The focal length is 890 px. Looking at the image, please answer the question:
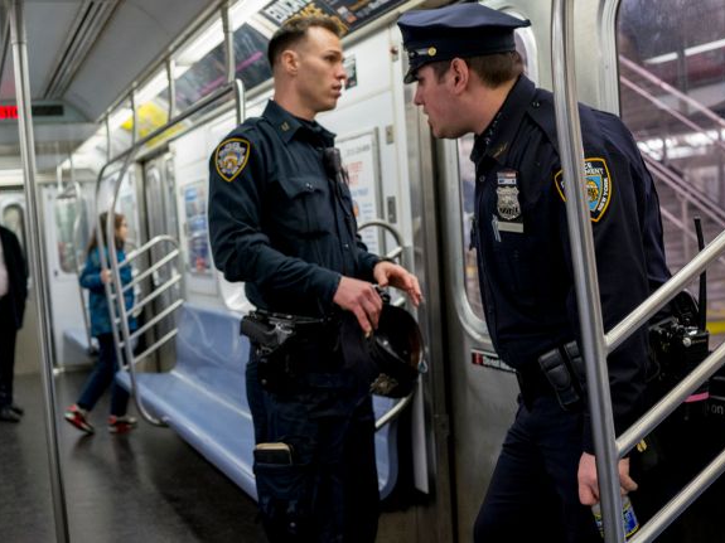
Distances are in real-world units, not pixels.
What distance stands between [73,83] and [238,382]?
271 cm

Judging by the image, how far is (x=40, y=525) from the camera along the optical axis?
4.40 meters

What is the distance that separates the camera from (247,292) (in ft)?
9.07

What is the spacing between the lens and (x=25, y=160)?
7.92 feet

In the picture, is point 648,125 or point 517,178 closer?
point 517,178

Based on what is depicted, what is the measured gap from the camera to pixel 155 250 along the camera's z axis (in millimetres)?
8581

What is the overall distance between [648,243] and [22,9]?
1730mm

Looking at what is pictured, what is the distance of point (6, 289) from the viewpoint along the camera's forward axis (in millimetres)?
6879

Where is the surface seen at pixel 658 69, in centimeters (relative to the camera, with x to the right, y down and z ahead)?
(89, -60, 271)

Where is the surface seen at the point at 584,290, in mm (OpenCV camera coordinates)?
(381, 33, 1551)

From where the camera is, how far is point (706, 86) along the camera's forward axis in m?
2.63

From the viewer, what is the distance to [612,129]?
1.90 meters

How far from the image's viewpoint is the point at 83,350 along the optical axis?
9.72 meters

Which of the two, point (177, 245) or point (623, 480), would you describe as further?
point (177, 245)

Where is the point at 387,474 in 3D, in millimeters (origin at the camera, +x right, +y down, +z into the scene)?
(106, 859, 3772)

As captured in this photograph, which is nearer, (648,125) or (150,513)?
(648,125)

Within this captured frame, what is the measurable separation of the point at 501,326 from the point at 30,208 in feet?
4.29

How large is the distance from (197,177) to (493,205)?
5.04 meters

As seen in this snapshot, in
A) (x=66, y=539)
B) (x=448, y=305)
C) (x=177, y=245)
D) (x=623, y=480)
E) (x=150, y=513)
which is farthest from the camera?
(x=177, y=245)

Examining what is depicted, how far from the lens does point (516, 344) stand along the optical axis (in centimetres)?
200

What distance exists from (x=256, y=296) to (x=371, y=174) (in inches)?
58.0

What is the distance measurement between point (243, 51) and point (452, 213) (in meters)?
2.07

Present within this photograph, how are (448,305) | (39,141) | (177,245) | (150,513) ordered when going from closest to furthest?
(448,305), (150,513), (177,245), (39,141)
